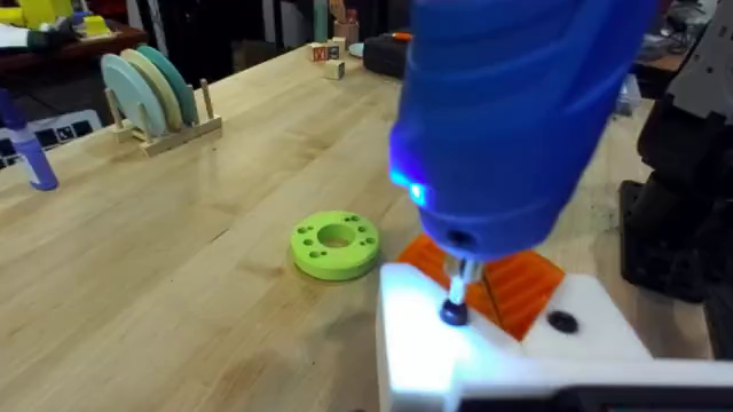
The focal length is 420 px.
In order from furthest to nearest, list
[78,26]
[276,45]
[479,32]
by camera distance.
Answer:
[276,45] > [78,26] > [479,32]

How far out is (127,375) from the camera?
0.303 meters

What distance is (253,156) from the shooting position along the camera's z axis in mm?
572

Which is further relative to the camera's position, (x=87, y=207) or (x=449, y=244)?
(x=87, y=207)

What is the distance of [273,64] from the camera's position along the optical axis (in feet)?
2.932

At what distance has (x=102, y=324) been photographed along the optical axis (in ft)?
1.109

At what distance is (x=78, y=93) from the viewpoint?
136.5 cm

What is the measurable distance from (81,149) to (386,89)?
0.511 m

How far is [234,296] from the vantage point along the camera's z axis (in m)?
0.368

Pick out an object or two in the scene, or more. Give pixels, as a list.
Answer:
- screw [455, 311]
- white holder [503, 350]

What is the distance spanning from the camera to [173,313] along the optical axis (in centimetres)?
35.1

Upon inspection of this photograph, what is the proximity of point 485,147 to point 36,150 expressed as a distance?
53.7 cm

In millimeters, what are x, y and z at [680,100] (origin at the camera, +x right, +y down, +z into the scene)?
(272, -94, 356)

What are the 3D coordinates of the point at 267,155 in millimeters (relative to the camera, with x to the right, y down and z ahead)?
(-132, -76, 574)

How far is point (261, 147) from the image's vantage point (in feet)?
1.940

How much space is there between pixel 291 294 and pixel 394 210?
17.0 centimetres

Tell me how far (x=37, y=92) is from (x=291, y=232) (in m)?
1.293

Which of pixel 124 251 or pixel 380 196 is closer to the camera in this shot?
pixel 124 251
